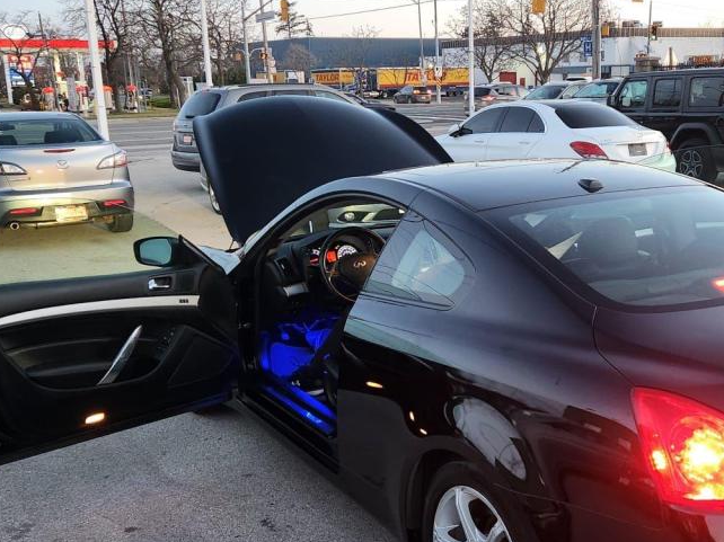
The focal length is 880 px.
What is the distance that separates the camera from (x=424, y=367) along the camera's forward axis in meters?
2.73

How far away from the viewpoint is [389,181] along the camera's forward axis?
3.39 meters

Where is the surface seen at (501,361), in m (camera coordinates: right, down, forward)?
(0.39, 0.25, 2.44)

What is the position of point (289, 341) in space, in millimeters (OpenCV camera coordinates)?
(-345, 353, 4405)

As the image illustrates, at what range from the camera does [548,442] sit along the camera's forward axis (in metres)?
2.19

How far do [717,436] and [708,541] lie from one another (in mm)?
240

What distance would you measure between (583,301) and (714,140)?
495 inches

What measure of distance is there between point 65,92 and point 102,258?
58855mm

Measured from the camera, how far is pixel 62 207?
33.1ft

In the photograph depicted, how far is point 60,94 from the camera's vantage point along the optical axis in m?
58.2

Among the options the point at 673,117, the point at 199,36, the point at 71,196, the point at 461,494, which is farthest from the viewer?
the point at 199,36

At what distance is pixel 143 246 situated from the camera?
3.85 meters

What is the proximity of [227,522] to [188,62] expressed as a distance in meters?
68.0

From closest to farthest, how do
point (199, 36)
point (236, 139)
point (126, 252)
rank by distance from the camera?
point (126, 252) < point (236, 139) < point (199, 36)

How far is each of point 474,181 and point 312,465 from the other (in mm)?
1302

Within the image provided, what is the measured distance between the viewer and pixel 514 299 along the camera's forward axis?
2.55 meters

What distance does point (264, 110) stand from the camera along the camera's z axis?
17.1 ft

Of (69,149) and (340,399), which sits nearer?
(340,399)

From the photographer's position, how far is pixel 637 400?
6.68 ft

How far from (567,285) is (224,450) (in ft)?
8.60

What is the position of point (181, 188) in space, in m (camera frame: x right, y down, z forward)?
(-3.06, -1.39, 15.97)

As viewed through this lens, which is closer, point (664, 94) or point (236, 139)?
point (236, 139)

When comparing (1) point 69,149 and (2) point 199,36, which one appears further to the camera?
(2) point 199,36
